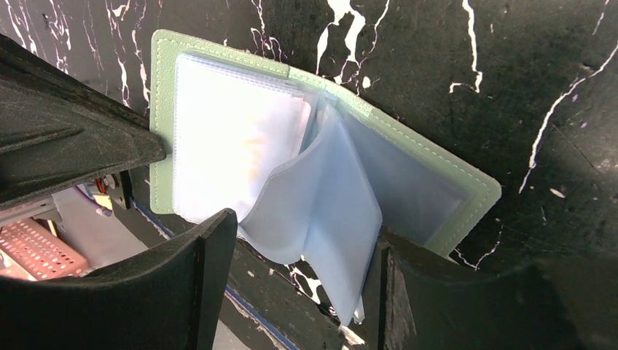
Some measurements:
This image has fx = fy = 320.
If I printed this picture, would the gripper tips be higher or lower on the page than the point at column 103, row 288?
higher

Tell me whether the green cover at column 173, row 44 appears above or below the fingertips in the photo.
above

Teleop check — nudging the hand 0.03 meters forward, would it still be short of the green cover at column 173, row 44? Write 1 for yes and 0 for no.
1

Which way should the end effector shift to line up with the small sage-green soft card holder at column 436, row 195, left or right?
right

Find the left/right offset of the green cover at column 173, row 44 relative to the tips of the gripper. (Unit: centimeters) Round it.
5 left

